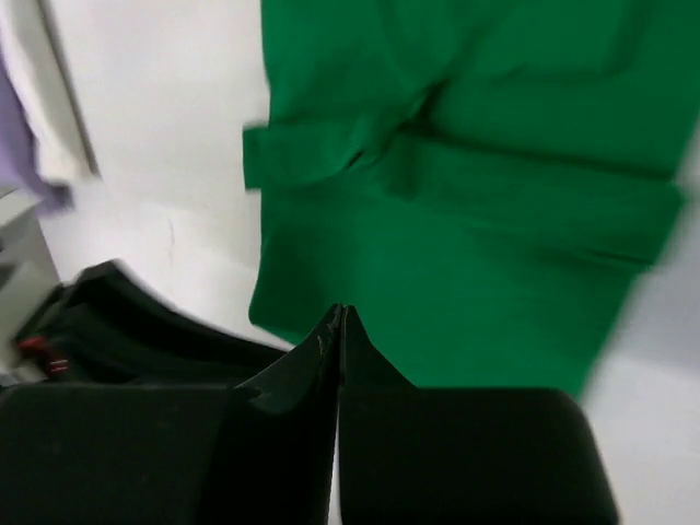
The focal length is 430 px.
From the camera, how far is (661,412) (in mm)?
195

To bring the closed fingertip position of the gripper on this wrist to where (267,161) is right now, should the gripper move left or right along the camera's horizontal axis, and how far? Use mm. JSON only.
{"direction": "left", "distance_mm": 50}

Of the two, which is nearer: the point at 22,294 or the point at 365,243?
the point at 22,294

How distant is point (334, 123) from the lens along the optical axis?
22.0 cm

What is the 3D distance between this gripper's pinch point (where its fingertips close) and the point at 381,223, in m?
0.098

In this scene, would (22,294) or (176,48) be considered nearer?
(22,294)

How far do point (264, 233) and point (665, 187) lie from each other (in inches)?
8.77

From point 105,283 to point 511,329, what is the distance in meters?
0.203

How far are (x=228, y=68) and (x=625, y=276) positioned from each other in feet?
0.824

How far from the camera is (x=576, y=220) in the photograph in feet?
0.596

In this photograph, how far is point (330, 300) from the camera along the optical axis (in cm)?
27.1

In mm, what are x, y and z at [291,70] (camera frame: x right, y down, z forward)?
(-38, -104, 236)

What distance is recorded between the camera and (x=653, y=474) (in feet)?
0.680

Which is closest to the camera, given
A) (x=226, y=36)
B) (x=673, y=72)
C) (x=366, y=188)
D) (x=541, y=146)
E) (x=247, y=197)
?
(x=673, y=72)

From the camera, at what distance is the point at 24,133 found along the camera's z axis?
1.387 feet

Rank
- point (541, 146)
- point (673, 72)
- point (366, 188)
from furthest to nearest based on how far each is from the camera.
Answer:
point (366, 188), point (541, 146), point (673, 72)

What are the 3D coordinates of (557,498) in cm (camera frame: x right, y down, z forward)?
(1.3, 1.6, 2.9)

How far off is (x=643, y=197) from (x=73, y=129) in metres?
0.461

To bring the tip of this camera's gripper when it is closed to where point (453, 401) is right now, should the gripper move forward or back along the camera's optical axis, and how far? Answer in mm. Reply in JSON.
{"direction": "back", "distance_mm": 116}

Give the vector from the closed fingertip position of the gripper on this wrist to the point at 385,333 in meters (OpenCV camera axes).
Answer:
(0.021, 0.025, 0.109)

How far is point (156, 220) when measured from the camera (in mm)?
388

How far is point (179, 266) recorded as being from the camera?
1.290ft

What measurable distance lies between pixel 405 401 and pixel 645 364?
20.5cm

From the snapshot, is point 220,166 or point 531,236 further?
point 220,166

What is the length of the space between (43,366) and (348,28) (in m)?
0.203

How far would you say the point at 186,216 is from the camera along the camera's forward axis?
0.357 metres

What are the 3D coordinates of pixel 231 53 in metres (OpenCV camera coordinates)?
(-0.080, -0.128, 0.264)
